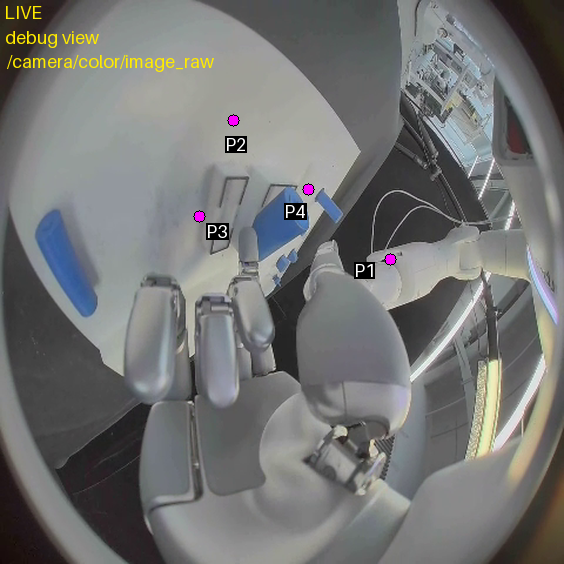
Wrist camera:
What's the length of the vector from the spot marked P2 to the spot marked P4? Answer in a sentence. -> The real-world distance between the spot marked P2 and the spot marked P4 is approximately 14.4 cm.
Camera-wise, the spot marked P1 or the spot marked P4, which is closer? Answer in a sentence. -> In the comparison between the spot marked P1 and the spot marked P4, the closer to the camera is the spot marked P4.
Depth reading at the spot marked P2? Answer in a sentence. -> Judging by eye, the spot marked P2 is 6.9 cm from the camera.
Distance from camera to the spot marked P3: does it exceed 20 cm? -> no
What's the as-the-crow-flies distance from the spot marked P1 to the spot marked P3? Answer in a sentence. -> A string stretched from the spot marked P1 to the spot marked P3 would measure 39.5 cm.
